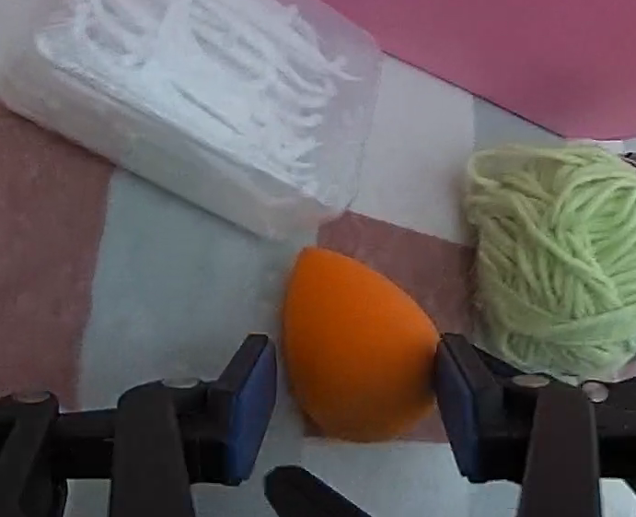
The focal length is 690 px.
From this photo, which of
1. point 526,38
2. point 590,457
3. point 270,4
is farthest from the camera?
point 526,38

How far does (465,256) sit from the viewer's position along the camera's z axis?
0.237 m

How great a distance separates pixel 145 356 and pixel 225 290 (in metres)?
0.029

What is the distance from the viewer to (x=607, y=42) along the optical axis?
208mm

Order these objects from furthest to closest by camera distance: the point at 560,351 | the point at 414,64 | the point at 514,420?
the point at 414,64 > the point at 560,351 > the point at 514,420

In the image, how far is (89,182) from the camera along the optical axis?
16.1cm

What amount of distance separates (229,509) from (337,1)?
0.150 metres

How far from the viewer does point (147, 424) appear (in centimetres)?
9.1

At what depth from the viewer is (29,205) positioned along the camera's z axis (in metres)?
0.151

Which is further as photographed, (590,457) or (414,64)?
(414,64)

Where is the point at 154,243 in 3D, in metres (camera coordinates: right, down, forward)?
(-0.041, -0.003, 0.169)

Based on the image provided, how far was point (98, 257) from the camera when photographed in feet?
0.524

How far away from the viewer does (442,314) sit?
0.224 meters

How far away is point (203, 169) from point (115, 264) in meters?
0.032

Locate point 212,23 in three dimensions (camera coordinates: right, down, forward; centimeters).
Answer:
(-2.6, -5.6, 15.7)

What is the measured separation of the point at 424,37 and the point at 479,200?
0.189 feet

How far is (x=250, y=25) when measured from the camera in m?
0.164

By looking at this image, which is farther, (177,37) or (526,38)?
(526,38)

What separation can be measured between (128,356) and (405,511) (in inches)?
3.90

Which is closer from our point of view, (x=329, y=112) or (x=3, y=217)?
(x=3, y=217)

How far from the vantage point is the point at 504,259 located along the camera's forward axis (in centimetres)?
19.9

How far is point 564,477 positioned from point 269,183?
110mm

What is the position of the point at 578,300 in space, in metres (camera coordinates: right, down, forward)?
(0.072, 0.013, 0.180)
